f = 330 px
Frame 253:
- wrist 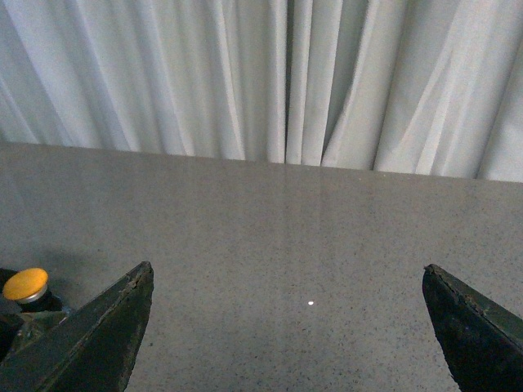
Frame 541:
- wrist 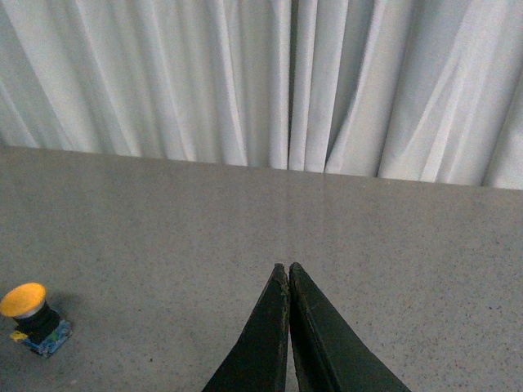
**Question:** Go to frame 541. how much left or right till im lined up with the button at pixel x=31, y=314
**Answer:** 8.9 inches left

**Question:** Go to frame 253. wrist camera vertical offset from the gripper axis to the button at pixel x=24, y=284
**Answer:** 6.3 inches down

